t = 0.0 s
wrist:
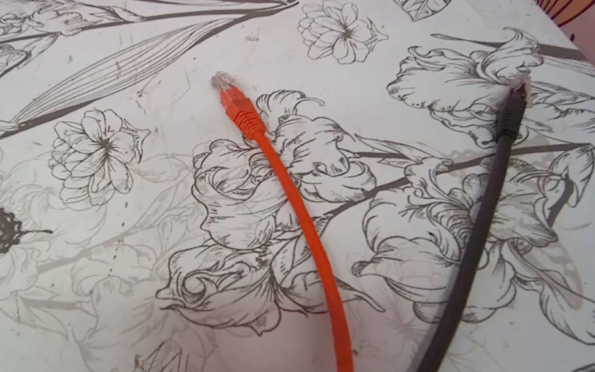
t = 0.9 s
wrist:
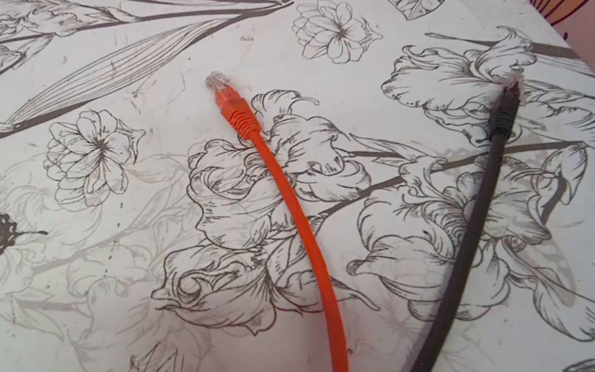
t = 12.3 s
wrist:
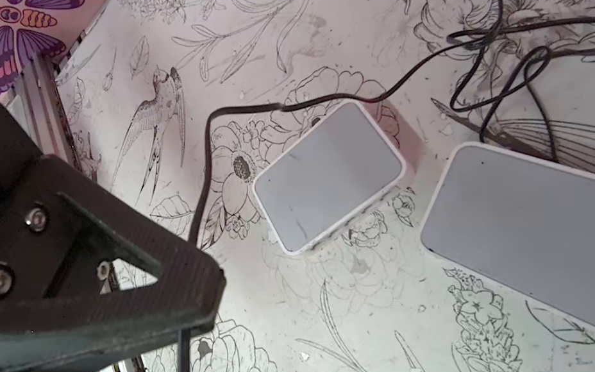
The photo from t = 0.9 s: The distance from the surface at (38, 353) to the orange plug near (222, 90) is 15.8 cm.
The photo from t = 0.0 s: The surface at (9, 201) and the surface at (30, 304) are 5.6 cm apart.
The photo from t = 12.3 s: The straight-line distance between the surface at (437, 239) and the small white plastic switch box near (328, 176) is 8.0 cm.
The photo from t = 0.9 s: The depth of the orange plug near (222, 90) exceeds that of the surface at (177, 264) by 5.6 cm.
